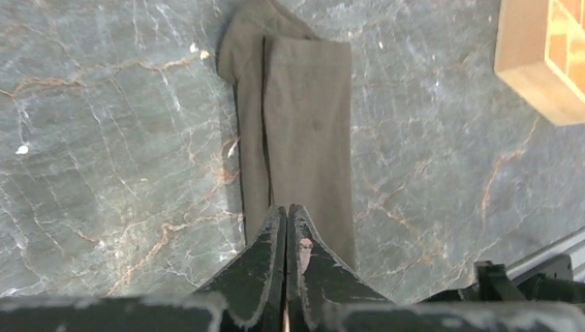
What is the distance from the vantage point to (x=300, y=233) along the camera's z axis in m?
0.12

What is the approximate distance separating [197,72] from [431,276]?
0.870 feet

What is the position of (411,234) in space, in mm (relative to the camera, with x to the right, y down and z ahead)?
(100, 57, 377)

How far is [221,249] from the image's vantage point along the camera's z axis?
267 mm

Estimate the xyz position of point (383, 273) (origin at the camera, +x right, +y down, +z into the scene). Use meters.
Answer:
(0.072, 0.085, 0.352)

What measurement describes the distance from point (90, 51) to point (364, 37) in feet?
0.68

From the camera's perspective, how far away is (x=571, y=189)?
58.4cm

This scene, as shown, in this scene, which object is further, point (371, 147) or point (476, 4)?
point (476, 4)

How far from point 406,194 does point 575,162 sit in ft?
1.20

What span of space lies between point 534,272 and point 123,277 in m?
0.44

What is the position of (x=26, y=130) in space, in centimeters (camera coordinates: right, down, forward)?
(-12.4, -1.6, 20.7)

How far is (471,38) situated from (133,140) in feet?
1.19

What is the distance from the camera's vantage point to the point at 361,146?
0.34 meters

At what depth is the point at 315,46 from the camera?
0.32 meters

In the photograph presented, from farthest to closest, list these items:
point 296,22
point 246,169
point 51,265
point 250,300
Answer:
point 296,22 → point 246,169 → point 51,265 → point 250,300

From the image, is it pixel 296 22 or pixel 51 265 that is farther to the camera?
pixel 296 22

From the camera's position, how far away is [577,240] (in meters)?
0.59

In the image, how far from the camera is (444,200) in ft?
1.34

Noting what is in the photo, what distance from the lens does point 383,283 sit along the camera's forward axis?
1.153 feet

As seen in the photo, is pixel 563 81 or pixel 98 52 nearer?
pixel 98 52

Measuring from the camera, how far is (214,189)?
0.27 metres

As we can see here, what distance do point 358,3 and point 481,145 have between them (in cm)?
20.3

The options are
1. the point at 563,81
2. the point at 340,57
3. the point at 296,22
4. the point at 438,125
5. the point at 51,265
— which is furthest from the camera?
the point at 563,81
